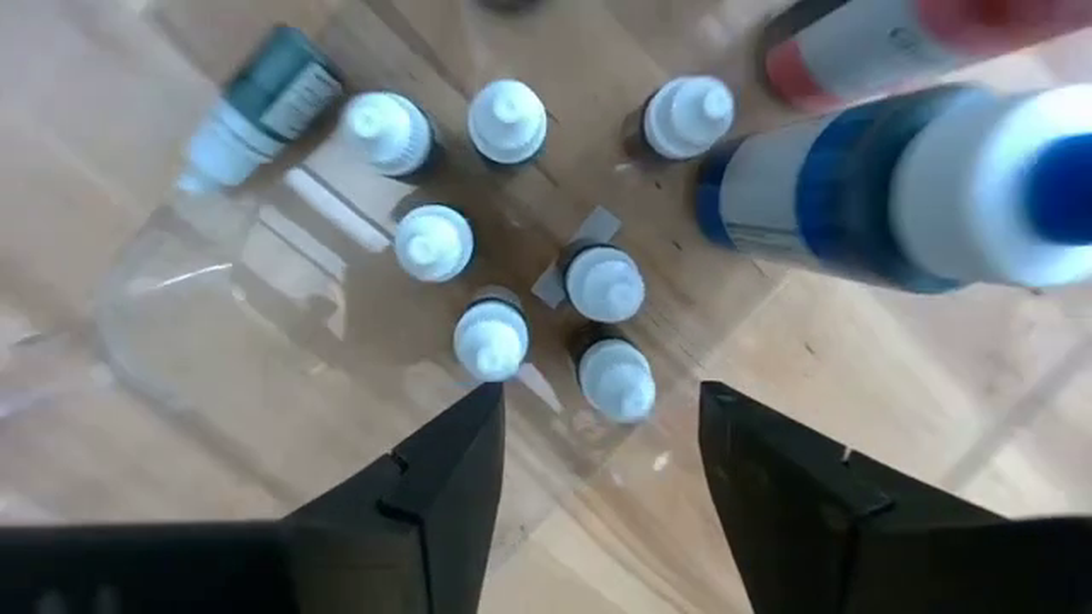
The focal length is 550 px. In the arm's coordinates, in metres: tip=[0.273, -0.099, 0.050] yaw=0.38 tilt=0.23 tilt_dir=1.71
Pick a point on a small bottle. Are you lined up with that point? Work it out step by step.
Small bottle: at (490, 330)
Spot straight below the gripper: (592, 372)
Error right in the picture ≈ -0.024 m
Error up in the picture ≈ 0.011 m
Picture right, in the arm's axes = (cos(yaw), sin(yaw)) = (cos(0.38), sin(0.38)) = (0.929, 0.371)
Picture up, in the arm's axes = (-sin(yaw), cos(yaw)) = (-0.371, 0.929)
Move = error right · picture right + error up · picture up = -0.024 · (0.929, 0.371) + 0.011 · (-0.371, 0.929) = (-0.026, 0.001) m
Goal = tip + move = (0.273, -0.099) + (-0.026, 0.001) = (0.247, -0.098) m
Distance to move = √((-0.026)² + 0.001²) = 0.026 m
Lined up (within 0.02 m)? 0.026 ≥ 0.02, so no
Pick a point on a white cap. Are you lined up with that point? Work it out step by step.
White cap: at (505, 120)
Spot straight below the gripper: (592, 372)
Error right in the picture ≈ -0.020 m
Error up in the picture ≈ 0.056 m
Picture right, in the arm's axes = (cos(yaw), sin(yaw)) = (cos(0.38), sin(0.38)) = (0.929, 0.371)
Picture up, in the arm's axes = (-sin(yaw), cos(yaw)) = (-0.371, 0.929)
Move = error right · picture right + error up · picture up = -0.020 · (0.929, 0.371) + 0.056 · (-0.371, 0.929) = (-0.039, 0.045) m
Goal = tip + move = (0.273, -0.099) + (-0.039, 0.045) = (0.234, -0.054) m
Distance to move = √((-0.039)² + 0.045²) = 0.060 m
Lined up (within 0.02 m)? 0.060 ≥ 0.02, so no
